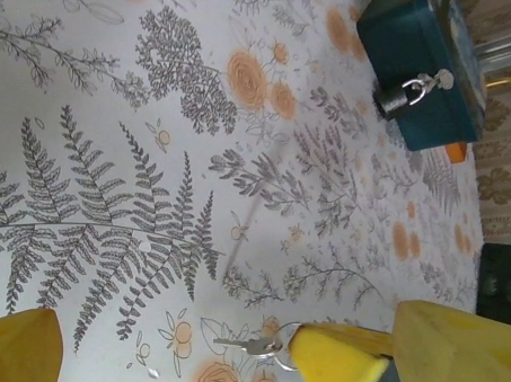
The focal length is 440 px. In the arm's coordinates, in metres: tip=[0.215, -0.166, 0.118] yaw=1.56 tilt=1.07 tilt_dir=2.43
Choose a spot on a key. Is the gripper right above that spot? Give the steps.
Key: at (248, 344)
Where the gripper would land: (9, 315)
Offset right in the image ~ 0.138 m
Offset up in the image ~ -0.022 m
Image right, in the arm's axes = (cos(yaw), sin(yaw)) = (cos(1.56), sin(1.56)) = (0.011, 1.000)
Image up, in the arm's axes = (-sin(yaw), cos(yaw)) = (-1.000, 0.011)
Move = offset right * image right + offset up * image up = 0.138 * (0.011, 1.000) + (-0.022) * (-1.000, 0.011) = (0.024, 0.138) m
Target = tip + move = (0.215, -0.166) + (0.024, 0.138) = (0.239, -0.028) m
Length of the move = sqrt(0.024**2 + 0.138**2) = 0.140 m
Lined up (within 0.02 m)? 0.140 >= 0.02, so no
